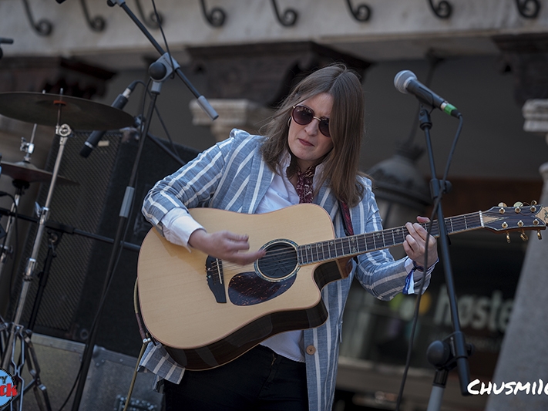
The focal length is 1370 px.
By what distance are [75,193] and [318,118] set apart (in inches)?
111

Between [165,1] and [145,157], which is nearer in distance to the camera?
[145,157]

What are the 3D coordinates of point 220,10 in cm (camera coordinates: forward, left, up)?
(1069, 41, 152)

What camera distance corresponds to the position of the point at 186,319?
4.21 meters

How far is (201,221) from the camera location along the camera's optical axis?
443 cm

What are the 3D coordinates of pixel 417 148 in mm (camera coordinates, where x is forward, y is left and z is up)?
(8385, -875, 348)

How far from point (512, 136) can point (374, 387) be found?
4.29 meters

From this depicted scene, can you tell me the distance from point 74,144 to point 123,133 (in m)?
0.63

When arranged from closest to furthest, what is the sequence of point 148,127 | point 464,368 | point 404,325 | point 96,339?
point 464,368
point 148,127
point 96,339
point 404,325

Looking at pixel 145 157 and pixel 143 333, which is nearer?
pixel 143 333

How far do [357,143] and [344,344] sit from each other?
12321 mm

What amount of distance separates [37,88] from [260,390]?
8.71m

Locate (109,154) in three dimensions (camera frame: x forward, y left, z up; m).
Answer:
(6.78, 0.81, 0.25)

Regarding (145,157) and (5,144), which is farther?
(5,144)

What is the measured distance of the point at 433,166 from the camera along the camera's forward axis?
3.93 m

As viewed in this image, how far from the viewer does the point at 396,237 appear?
13.9ft

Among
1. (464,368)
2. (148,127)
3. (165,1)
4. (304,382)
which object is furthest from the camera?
(165,1)

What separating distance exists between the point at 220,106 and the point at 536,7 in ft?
9.62

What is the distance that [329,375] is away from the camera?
13.7ft

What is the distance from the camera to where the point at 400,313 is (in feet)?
52.9

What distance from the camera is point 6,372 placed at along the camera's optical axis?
5.17 meters

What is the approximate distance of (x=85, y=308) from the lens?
21.0ft

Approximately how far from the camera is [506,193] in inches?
596
